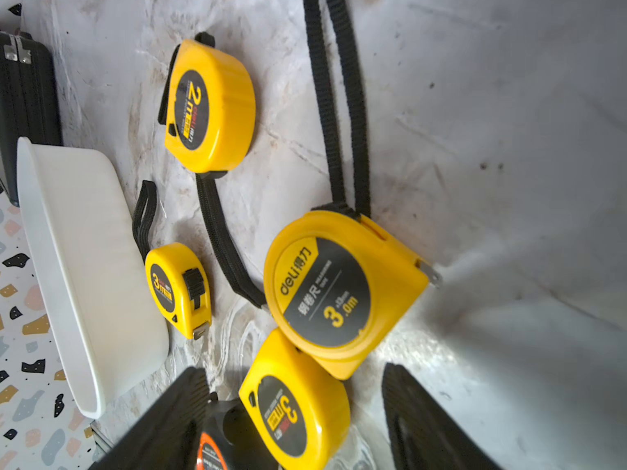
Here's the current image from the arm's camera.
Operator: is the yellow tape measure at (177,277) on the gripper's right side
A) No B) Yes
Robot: A) No
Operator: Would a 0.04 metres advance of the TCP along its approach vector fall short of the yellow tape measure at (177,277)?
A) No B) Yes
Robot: B) Yes
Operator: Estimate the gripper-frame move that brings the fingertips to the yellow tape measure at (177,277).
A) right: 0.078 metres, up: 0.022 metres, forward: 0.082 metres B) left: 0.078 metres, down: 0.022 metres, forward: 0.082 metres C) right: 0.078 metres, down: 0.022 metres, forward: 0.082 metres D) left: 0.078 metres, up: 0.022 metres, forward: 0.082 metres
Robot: B) left: 0.078 metres, down: 0.022 metres, forward: 0.082 metres
